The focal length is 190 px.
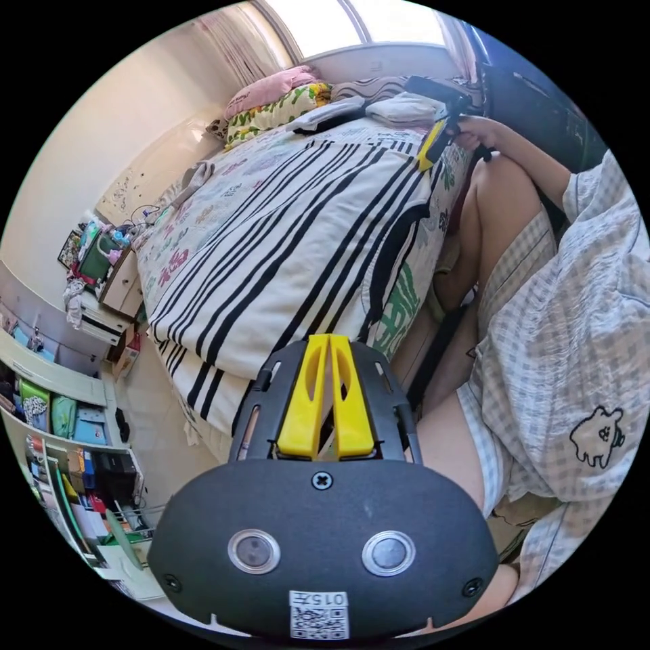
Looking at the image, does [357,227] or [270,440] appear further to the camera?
[357,227]

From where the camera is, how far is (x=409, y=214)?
0.807 ft

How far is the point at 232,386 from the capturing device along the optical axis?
0.17 metres

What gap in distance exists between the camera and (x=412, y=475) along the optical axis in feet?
0.15

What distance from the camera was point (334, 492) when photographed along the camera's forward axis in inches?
1.67

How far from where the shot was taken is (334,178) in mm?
270

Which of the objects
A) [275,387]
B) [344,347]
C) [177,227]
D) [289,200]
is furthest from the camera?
[177,227]

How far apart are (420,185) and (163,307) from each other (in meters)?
0.49

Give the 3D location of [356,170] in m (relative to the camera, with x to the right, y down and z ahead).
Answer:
(0.050, -0.282, 0.261)

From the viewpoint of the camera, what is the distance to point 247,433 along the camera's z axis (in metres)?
0.07

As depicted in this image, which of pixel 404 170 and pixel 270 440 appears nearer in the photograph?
pixel 270 440

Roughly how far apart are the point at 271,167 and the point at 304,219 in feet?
1.28

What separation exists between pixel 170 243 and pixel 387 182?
2.259 ft

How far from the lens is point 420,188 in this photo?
9.95 inches

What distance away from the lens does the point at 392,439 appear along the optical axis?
0.203 ft

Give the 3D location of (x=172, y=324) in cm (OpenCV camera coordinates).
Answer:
(-21.4, -1.0, 21.0)

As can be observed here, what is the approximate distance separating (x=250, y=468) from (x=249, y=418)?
0.95 inches

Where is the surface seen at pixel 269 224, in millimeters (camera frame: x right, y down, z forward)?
(-88, -164, 257)

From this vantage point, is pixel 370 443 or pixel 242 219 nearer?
pixel 370 443

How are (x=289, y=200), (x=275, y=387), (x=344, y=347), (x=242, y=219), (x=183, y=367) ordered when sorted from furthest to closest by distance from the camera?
1. (x=242, y=219)
2. (x=289, y=200)
3. (x=183, y=367)
4. (x=344, y=347)
5. (x=275, y=387)

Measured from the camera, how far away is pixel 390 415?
7.1 cm

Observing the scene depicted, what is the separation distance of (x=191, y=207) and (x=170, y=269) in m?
0.37

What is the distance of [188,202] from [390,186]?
3.019ft
